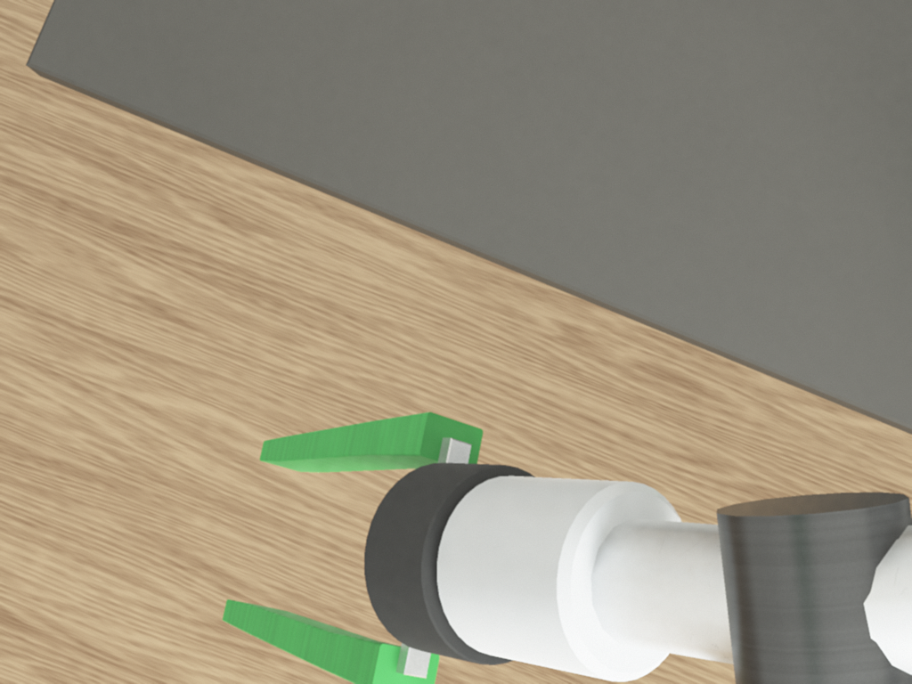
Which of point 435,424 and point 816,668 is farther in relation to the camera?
point 435,424

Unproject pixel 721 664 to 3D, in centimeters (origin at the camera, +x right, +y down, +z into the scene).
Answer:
(33.1, 40.2, 158.4)

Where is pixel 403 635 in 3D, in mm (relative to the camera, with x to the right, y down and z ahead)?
(-19, 106, 460)

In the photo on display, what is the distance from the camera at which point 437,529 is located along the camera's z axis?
0.441 metres

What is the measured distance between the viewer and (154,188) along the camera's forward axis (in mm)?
1612

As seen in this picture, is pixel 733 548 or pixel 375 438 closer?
pixel 733 548

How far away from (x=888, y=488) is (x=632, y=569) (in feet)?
4.301

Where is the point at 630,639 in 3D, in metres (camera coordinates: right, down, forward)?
(0.054, 0.092, 0.393)

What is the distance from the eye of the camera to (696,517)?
1593mm

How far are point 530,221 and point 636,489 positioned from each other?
0.354m

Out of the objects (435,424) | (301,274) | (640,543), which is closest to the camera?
(640,543)

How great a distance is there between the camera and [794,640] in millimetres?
331

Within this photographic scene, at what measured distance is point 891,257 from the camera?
2.441ft

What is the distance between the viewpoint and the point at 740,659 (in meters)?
0.348

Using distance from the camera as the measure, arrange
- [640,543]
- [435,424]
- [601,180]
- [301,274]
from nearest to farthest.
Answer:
[640,543] < [435,424] < [601,180] < [301,274]

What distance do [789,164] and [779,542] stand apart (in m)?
0.456

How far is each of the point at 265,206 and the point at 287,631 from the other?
1136mm

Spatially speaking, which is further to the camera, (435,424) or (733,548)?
(435,424)

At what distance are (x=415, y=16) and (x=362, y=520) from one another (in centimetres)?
94.3

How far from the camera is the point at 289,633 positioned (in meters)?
0.525

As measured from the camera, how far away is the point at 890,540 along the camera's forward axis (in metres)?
0.333

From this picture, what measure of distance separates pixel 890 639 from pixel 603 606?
0.093 m

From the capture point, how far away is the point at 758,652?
0.339 meters
